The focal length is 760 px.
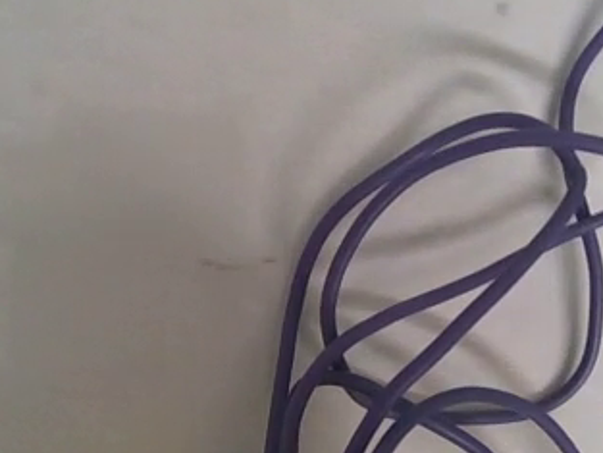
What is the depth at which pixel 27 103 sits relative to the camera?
85 millimetres

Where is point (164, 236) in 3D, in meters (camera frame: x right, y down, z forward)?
(-0.016, 0.001, 0.089)

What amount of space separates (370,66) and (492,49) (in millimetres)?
16

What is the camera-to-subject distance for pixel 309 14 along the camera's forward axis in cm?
9.2

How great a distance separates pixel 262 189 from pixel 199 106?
0.012 meters

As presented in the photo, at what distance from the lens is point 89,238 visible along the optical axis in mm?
87

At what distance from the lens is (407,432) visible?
3.68 inches

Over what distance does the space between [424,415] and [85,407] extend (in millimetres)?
42

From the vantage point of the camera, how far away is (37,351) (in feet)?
0.282

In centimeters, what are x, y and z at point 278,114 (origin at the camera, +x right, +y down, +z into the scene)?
(-0.3, -1.3, 9.2)

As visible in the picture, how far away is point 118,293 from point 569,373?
61mm

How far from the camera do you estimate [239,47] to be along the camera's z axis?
9.0 cm

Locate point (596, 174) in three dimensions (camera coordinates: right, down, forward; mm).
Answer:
(39, -7, 102)

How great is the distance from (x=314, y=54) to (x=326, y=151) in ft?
0.037

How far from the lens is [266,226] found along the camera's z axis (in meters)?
0.092

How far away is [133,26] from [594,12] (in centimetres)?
5.8

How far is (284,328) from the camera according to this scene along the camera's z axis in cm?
9.2

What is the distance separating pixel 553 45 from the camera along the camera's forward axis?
0.327 ft
